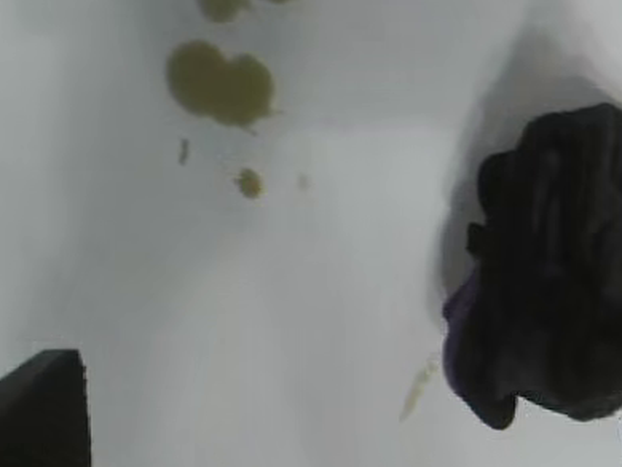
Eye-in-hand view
- Estimate how far from the lens the spot at (50, 98) is. Use inches. Round it.
- 12 inches
- Estimate how far from the lens the spot at (361, 193) is. Use inches. Round it.
- 11 inches
- Estimate how far from the lens the spot at (563, 399) is. Use inches. Round it.
- 8 inches
- Estimate how far from the lens the spot at (7, 330) is. Use inches. Round it.
- 13 inches
